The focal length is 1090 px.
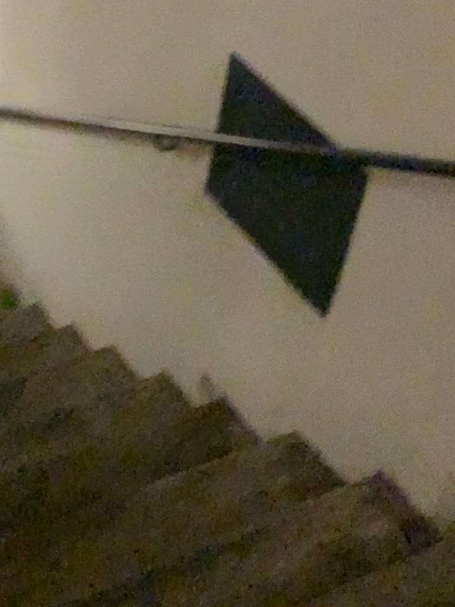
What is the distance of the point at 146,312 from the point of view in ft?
12.0

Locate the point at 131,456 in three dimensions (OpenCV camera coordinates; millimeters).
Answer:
(-264, 416, 3050)

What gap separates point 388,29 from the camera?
7.60ft

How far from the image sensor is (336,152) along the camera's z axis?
2.60m

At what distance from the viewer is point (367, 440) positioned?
2822 mm

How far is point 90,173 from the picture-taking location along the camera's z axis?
3.81 metres

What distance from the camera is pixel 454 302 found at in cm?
241

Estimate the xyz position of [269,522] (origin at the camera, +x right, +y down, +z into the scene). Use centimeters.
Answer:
(10, 51, 263)

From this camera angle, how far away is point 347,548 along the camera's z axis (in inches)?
97.1

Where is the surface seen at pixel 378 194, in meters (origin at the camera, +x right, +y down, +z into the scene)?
(0.35, -0.25, 2.53)

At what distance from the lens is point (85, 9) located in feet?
11.4

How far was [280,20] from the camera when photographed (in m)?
2.63
